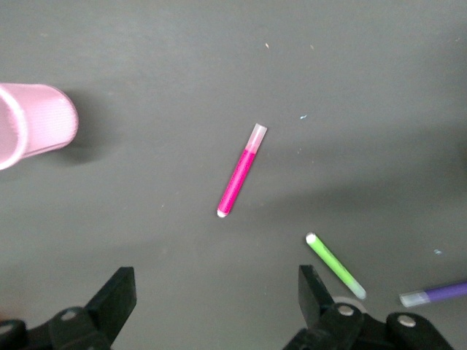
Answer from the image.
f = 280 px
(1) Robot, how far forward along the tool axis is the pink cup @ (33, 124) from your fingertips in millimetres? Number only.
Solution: 122
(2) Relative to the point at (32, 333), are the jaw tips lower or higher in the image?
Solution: higher
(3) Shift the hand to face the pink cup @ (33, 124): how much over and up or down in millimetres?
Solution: left by 190 / up by 105
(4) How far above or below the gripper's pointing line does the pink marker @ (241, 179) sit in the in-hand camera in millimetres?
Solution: up by 42
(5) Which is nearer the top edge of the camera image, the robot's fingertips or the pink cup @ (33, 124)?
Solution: the pink cup @ (33, 124)
